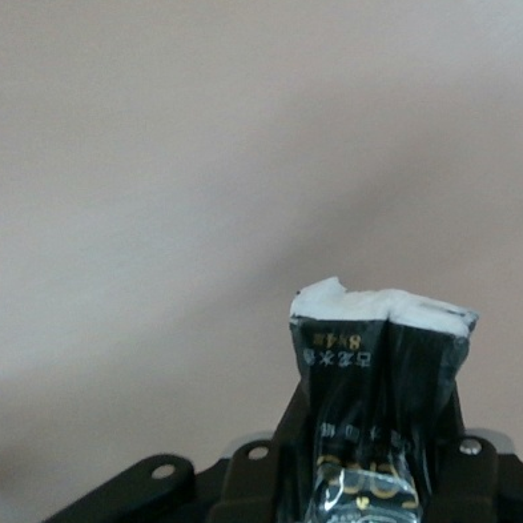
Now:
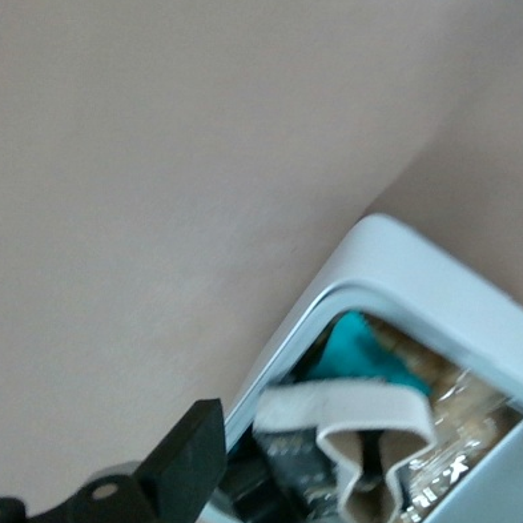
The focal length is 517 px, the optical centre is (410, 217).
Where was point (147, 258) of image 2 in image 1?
out of view
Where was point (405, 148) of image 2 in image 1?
hidden
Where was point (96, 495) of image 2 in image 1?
on the gripper
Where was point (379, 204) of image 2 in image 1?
hidden
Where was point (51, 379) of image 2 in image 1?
out of view
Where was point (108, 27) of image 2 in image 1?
out of view
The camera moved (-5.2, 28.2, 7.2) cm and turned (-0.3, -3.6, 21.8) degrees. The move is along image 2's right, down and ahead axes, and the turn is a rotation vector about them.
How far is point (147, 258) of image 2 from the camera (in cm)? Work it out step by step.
In image 1: out of view, so can't triangulate
Depth ≈ 34.0 cm
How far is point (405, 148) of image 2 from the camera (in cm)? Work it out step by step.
In image 1: hidden, so can't triangulate
Depth ≈ 31.4 cm
